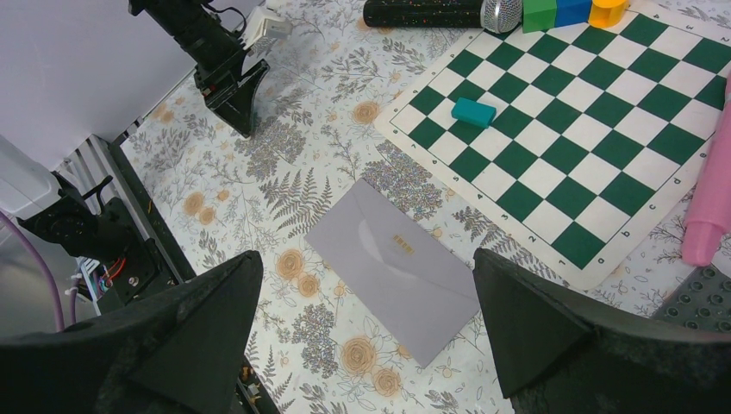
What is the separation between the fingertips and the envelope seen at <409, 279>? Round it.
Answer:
0.28 meters
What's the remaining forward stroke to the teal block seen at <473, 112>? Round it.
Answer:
0.31 meters
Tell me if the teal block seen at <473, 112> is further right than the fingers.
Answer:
yes
